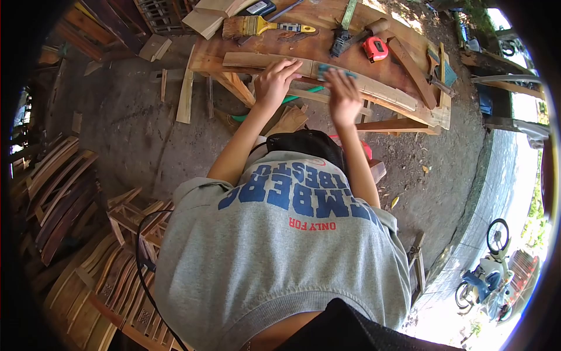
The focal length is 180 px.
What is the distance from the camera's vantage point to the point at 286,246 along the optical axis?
0.18 meters

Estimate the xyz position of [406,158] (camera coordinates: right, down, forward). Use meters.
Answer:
(1.065, -0.169, 1.277)

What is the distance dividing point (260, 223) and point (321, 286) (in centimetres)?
9.6

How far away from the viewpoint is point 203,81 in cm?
106.7

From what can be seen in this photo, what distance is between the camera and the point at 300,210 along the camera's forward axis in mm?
226

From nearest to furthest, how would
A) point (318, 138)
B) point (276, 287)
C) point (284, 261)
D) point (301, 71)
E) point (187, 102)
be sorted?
point (276, 287), point (284, 261), point (301, 71), point (318, 138), point (187, 102)

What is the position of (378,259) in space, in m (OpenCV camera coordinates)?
(0.126, 0.107, 0.196)

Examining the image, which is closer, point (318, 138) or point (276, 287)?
point (276, 287)

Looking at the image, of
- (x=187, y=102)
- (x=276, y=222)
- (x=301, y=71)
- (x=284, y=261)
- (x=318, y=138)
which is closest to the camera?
(x=284, y=261)

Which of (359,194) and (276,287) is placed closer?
(276,287)

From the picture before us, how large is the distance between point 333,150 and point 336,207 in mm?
214

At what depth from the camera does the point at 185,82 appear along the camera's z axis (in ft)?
3.46

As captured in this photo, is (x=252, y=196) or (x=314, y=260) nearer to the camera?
(x=314, y=260)

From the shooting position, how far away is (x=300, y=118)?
1.21 m

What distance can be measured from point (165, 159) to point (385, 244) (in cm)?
158.5

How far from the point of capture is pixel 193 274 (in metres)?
0.15

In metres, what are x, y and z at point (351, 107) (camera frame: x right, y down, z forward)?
(0.144, -0.150, 0.341)

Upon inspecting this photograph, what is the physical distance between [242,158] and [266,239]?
220mm

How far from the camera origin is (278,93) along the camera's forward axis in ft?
1.12

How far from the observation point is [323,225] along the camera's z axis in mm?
214

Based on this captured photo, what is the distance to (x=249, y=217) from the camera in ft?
0.62

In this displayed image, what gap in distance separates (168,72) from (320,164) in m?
1.44

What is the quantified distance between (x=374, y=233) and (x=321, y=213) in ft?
0.27
